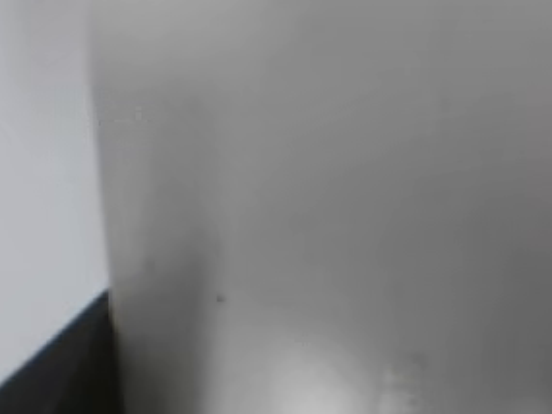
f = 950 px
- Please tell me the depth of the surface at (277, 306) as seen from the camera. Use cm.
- Roughly 10.2 centimeters.
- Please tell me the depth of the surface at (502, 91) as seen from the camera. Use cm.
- Roughly 9.2 centimeters.
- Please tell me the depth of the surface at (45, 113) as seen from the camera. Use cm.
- Roughly 16.4 centimeters.
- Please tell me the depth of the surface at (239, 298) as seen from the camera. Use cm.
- Roughly 10.2 centimeters.
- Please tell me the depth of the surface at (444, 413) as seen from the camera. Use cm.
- Roughly 10.4 centimeters.
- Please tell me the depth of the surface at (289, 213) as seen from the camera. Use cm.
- Roughly 9.9 centimeters.
